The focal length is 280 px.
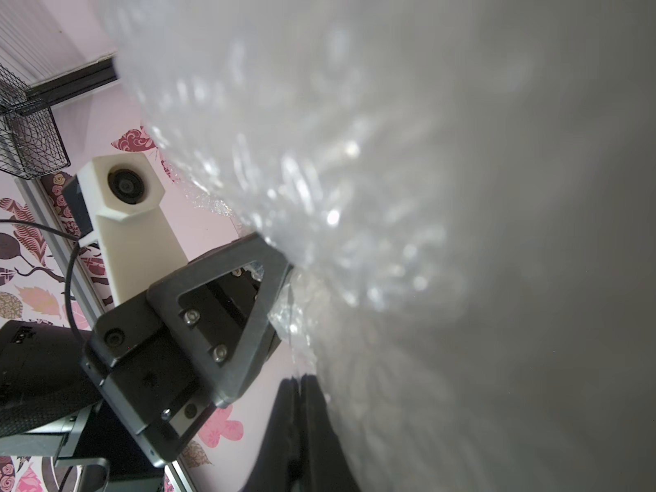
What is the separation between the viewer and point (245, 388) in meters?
0.132

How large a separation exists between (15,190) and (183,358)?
28.72 inches

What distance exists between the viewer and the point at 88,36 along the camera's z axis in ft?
1.645

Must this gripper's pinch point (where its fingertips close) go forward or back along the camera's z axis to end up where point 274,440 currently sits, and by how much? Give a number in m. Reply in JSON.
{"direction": "back", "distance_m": 0.029}

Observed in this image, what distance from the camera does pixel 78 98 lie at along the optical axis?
563mm

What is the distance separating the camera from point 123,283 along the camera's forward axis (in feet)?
0.441

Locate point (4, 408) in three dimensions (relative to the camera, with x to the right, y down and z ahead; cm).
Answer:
(-17.3, 8.2, 13.3)

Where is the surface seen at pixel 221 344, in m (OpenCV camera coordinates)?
(-0.052, 0.044, 0.129)

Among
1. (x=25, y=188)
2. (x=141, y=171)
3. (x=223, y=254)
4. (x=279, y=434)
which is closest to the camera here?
(x=279, y=434)

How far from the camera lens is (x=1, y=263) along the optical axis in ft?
1.677

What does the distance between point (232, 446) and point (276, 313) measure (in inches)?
29.20

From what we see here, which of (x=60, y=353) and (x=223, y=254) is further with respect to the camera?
(x=60, y=353)

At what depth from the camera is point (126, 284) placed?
135 millimetres

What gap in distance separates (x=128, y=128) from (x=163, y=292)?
668 mm

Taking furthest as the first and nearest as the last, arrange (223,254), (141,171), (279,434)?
(141,171) → (223,254) → (279,434)

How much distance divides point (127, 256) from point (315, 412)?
12.9cm

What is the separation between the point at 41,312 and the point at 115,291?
0.652 meters

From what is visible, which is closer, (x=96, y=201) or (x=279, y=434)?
(x=279, y=434)

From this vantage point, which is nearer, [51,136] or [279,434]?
[279,434]

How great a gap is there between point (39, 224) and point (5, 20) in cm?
34.2

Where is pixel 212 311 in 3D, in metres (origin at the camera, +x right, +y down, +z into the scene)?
(-0.058, 0.030, 0.132)

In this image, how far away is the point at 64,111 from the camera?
1.820 ft

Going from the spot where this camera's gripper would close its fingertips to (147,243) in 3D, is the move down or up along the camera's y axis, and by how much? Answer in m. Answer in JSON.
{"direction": "up", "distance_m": 0.049}

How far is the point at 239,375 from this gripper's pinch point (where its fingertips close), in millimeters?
46

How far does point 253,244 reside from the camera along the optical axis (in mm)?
112

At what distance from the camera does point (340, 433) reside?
0.070 meters

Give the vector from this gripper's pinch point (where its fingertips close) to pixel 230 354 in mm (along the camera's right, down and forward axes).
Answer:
(-38, 1, 34)
